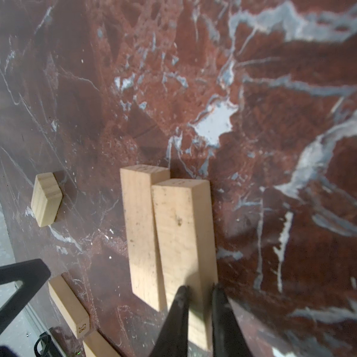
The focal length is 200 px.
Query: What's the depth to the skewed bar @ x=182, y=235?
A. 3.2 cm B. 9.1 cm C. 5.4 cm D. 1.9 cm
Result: B.
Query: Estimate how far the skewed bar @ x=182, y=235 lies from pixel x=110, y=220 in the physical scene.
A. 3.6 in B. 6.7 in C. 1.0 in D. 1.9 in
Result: A.
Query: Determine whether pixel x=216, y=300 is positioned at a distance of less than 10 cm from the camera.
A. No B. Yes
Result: B.
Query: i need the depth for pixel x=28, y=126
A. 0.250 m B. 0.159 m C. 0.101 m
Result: A.
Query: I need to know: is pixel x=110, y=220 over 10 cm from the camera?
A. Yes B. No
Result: A.
